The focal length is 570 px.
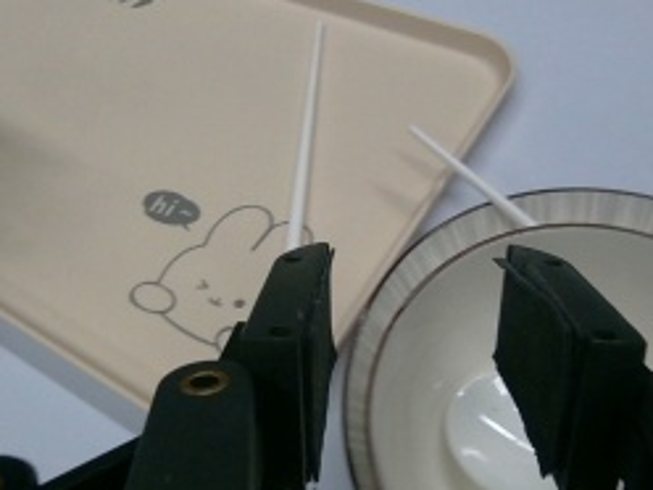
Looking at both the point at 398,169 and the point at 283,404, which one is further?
the point at 398,169

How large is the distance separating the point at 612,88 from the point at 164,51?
0.263 meters

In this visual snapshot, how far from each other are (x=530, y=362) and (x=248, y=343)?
0.044 meters

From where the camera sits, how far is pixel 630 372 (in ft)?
0.231

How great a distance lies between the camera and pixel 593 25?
0.342 meters

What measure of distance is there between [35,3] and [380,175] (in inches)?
11.18

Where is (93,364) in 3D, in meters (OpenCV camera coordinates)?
(-0.095, 0.049, 0.239)

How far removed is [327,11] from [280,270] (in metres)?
0.313

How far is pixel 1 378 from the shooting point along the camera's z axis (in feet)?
0.795

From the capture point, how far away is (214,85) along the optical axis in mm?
337

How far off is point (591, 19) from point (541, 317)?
0.329 metres

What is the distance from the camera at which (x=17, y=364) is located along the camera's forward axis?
0.245 metres

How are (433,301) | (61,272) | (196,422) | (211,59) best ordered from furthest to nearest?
(211,59), (61,272), (433,301), (196,422)

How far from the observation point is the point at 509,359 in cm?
9.5

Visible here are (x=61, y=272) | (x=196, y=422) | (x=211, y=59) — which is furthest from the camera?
(x=211, y=59)

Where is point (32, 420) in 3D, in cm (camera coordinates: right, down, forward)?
(-11.5, 6.9, 23.0)

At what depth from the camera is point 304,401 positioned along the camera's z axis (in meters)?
0.077

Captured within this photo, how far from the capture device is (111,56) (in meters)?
0.362

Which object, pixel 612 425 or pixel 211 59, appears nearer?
pixel 612 425

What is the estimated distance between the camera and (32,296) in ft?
0.861

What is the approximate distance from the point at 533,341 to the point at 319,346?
0.033 m

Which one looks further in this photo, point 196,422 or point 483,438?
point 483,438

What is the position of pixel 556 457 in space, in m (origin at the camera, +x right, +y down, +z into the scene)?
(0.032, 0.030, 0.077)
